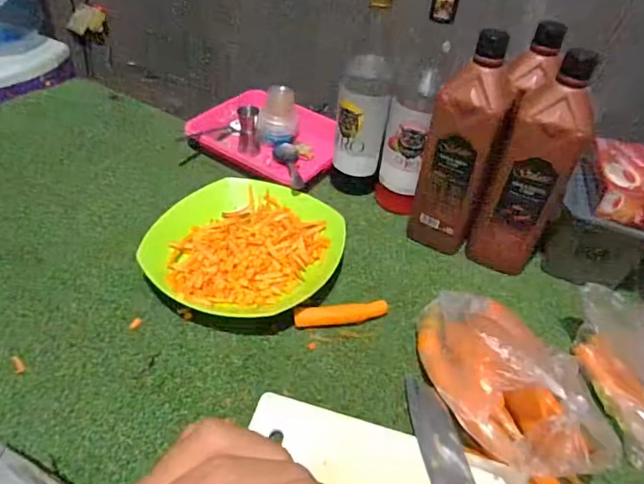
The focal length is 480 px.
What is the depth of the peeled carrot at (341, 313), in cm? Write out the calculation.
Opposite edges: (293, 319), (388, 310)
Real size across the view ≈ 10.2 cm
Size in pixels = sqrt((388 - 293)^2 + (319 - 310)^2) = 95 px
Distance = focal length * real size / size in pixels = 480 * 10.2 / 95 = 51.5 cm
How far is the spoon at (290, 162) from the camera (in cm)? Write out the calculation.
Opposite edges: (286, 141), (293, 189)
Real size across the view ≈ 7.1 cm
Size in pixels = sqrt((293 - 286)^2 + (189 - 141)^2) = 49 px
Distance = focal length * real size / size in pixels = 480 * 7.1 / 49 = 69.6 cm
